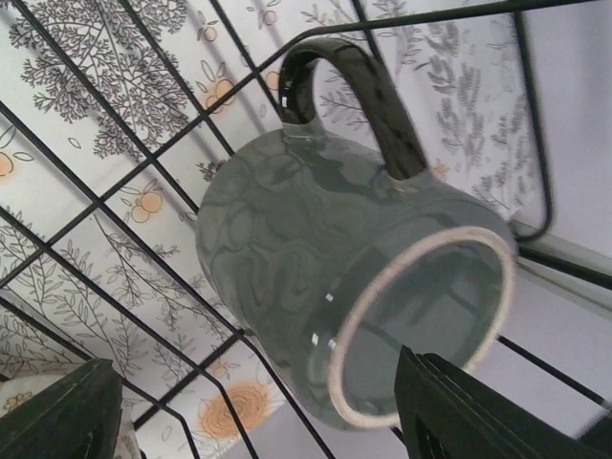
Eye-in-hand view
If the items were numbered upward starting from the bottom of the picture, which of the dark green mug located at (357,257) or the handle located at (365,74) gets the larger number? The handle
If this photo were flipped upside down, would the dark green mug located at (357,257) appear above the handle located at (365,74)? Yes
